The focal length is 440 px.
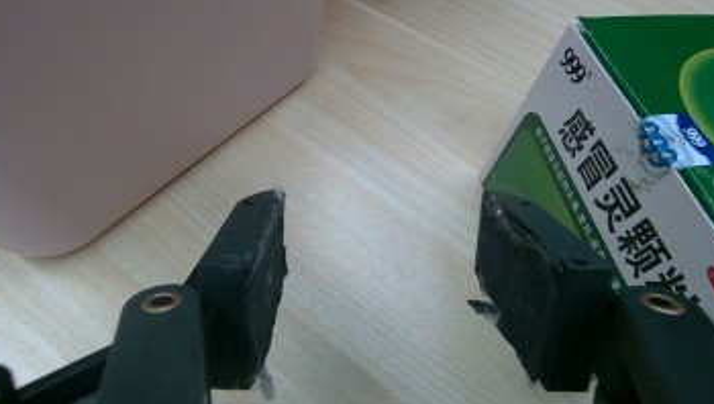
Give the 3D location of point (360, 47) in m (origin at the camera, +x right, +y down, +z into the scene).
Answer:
(0.001, -0.078, 0.223)

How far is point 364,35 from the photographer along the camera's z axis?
22.8cm

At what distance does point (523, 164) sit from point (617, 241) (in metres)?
0.045

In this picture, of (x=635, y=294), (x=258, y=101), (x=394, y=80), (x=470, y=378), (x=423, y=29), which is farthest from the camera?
(x=423, y=29)

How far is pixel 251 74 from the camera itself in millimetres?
167

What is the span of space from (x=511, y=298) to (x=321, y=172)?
0.348 feet

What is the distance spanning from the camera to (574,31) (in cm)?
12.5

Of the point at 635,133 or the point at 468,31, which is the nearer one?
the point at 635,133

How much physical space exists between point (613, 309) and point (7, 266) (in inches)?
6.77

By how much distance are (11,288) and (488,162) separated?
0.571 ft

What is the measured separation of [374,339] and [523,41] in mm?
185

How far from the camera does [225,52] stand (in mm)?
147

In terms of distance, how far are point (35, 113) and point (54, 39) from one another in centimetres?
1.9

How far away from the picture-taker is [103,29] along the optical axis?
0.106 meters

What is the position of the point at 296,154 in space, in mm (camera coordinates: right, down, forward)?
(-25, -20, 182)

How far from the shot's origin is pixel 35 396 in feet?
0.190

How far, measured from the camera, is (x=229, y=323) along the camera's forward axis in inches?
2.83

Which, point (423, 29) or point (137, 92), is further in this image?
point (423, 29)

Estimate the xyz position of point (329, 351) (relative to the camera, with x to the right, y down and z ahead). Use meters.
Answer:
(-0.009, 0.048, 0.141)

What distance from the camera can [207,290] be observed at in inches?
2.80

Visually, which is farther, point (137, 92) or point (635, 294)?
point (137, 92)

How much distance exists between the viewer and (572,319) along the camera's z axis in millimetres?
72

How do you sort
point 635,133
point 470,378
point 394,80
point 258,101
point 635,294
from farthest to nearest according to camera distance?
point 394,80
point 258,101
point 470,378
point 635,133
point 635,294
